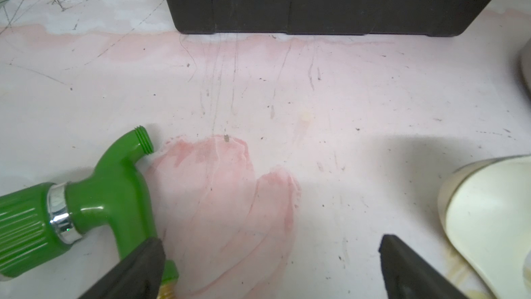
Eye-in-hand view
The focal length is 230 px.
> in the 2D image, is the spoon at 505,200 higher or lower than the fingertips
higher
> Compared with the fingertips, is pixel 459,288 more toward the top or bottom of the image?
bottom
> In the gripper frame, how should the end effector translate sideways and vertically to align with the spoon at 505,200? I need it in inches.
5.9 in right, then 0.8 in down
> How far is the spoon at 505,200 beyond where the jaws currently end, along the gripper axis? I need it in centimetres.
4.5 cm
